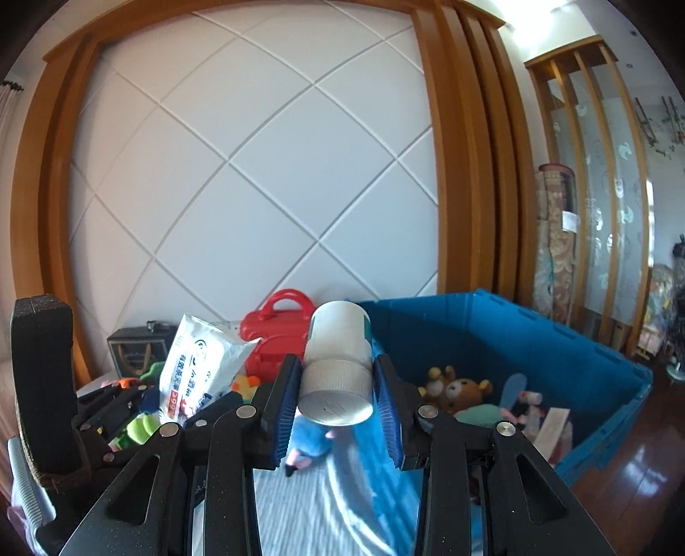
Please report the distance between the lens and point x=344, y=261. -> 91.0cm
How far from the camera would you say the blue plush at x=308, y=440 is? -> 47.3cm
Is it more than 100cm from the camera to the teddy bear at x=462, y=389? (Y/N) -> N
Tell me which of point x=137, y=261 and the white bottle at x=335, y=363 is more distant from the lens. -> point x=137, y=261
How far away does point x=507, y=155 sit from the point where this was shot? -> 77.8cm
